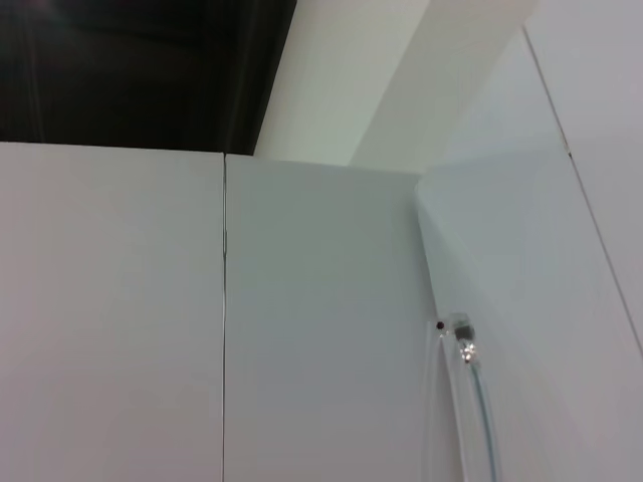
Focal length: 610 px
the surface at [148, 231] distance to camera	0.99 meters
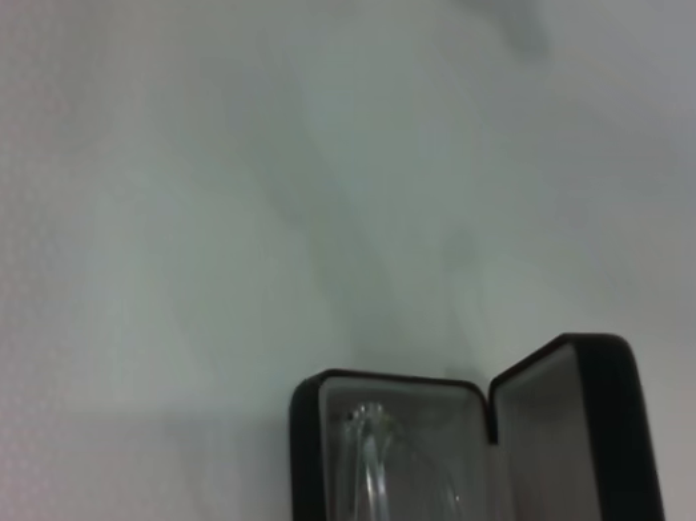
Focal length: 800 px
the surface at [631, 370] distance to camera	0.19 meters
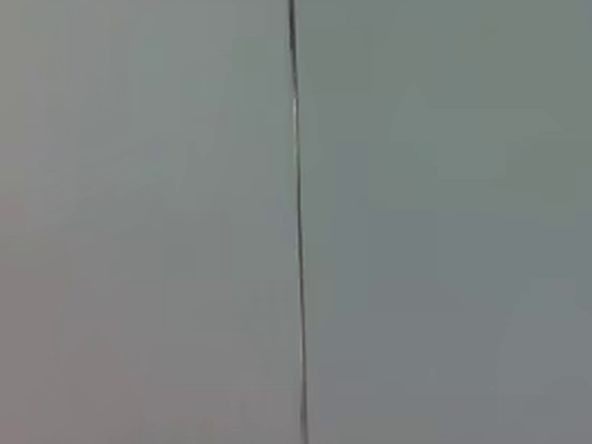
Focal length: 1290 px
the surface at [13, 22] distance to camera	0.94 meters
